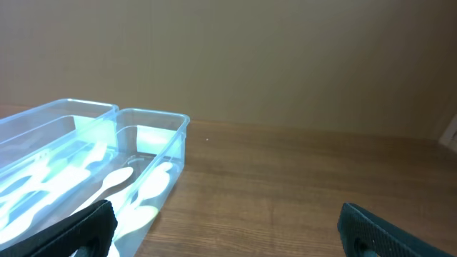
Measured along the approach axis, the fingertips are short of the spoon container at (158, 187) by 0.211 metres.
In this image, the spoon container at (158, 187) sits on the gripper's left.
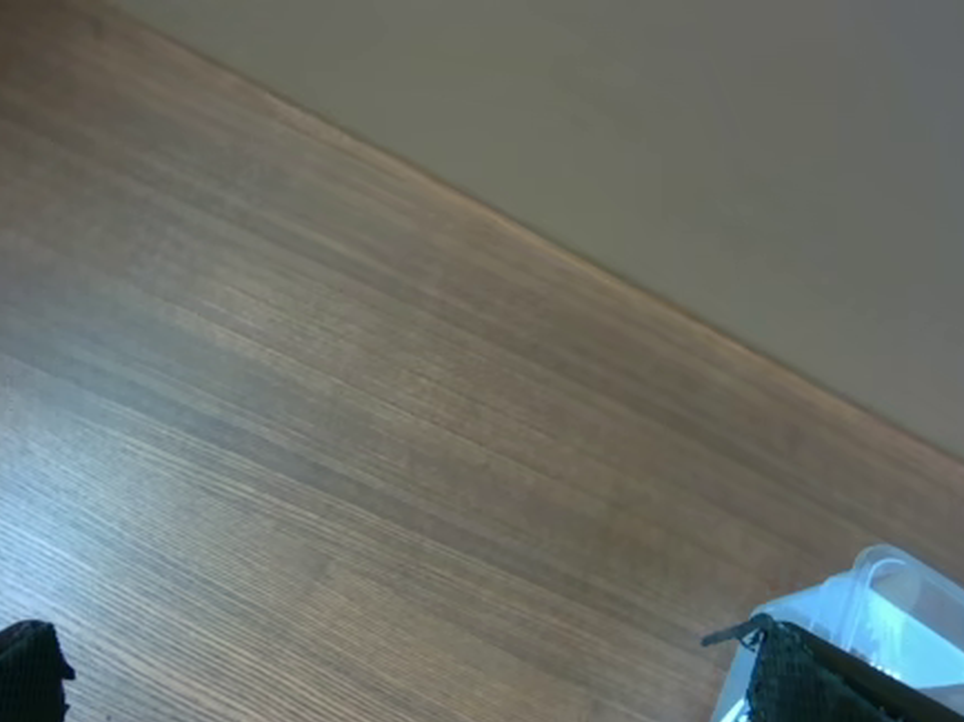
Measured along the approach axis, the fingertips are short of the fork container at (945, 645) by 0.216 metres.
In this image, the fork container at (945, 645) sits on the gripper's right.
